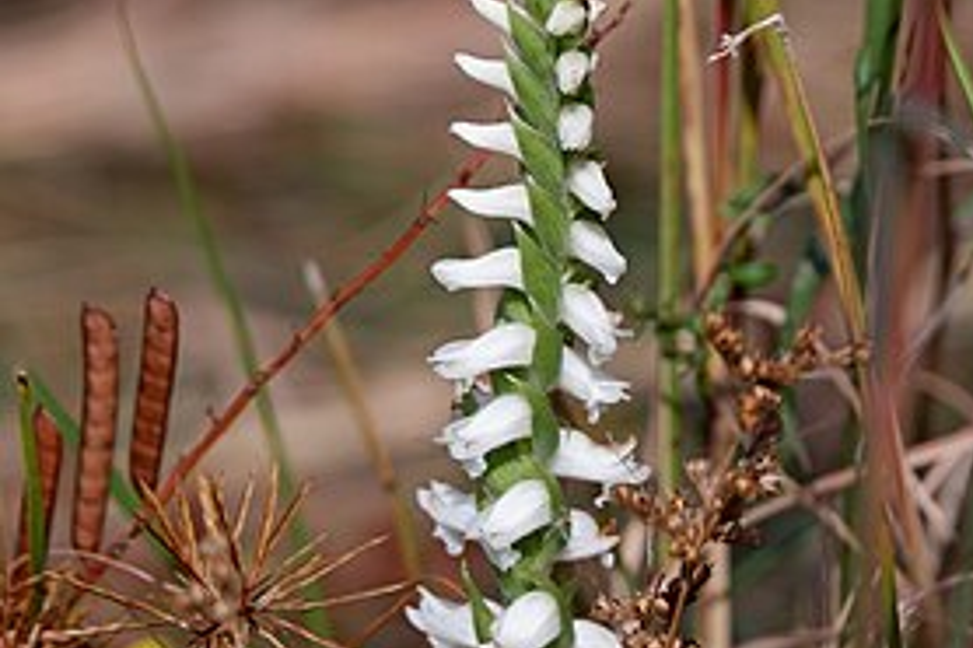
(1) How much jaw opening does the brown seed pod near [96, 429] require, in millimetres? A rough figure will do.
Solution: Around 3 mm.
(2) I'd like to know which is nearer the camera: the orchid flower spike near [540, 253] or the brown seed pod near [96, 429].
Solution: The orchid flower spike.
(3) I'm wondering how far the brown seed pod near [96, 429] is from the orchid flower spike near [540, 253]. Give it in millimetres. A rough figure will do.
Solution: Around 91 mm.
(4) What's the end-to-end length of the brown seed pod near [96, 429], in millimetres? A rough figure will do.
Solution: Around 27 mm.
